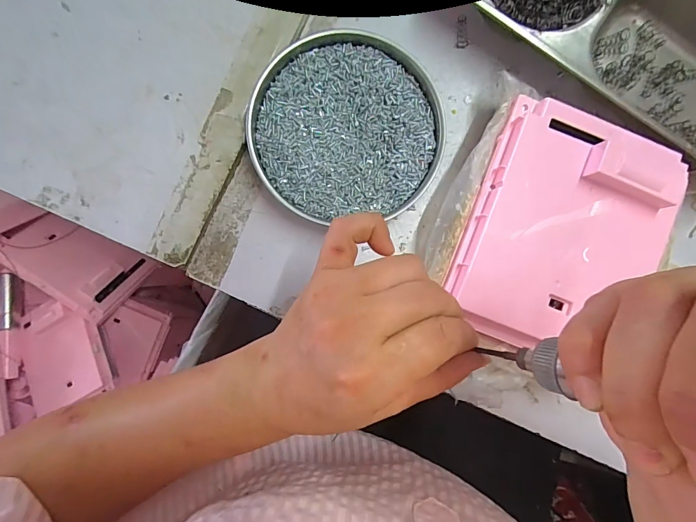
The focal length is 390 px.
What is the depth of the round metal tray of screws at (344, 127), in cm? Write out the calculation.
Opposite edges: (244, 127), (444, 127)
Actual span ≈ 14.6 cm
Apparent span = 444 − 244 = 200 px
Depth = focal length × actual span ÷ apparent span = 390 × 14.6 ÷ 200 = 28.5 cm
